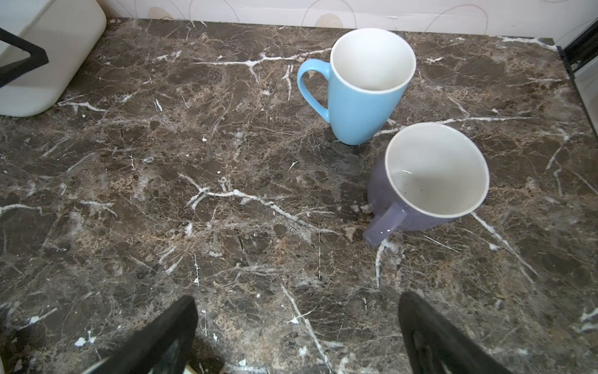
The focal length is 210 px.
gripper to the light blue mug @ (368, 72): go left or go right? right
Checking: how far is the light blue mug @ (368, 72) from my camera right now? 24.2 cm
How far do you have to raise or lower the gripper, in its own frame, to point straight at the light blue mug @ (368, 72)? up: 8.8 cm
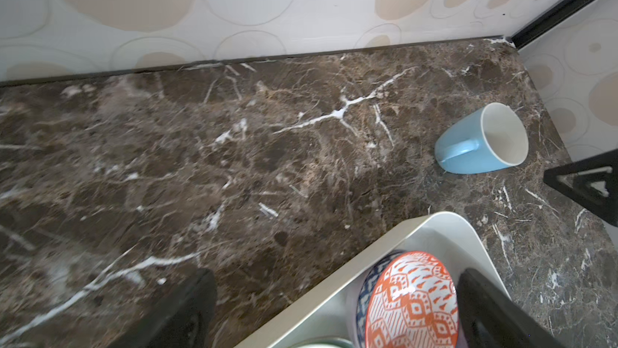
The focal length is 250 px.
gripper to the red-patterned bowl @ (412, 316): go left or go right? right
Checking: how far is the light blue mug @ (484, 144) from my camera right now? 31.4 cm
How far do you have to raise or lower the gripper, in its own frame, to point straight at the red-patterned bowl @ (412, 316)? down: 20.5 cm
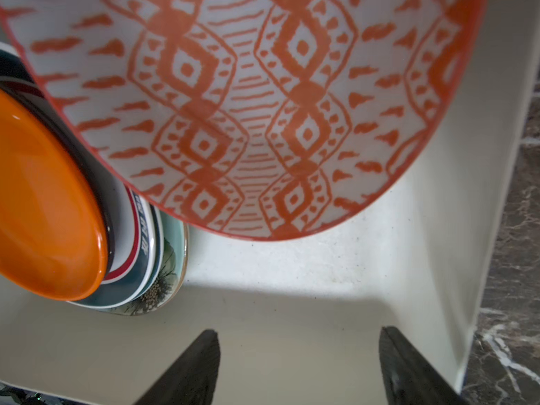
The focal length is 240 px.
gripper to the orange plate @ (34, 220): go left or go right? left
Checking: how far is the orange plate @ (34, 220) from my camera right now? 17.4 cm
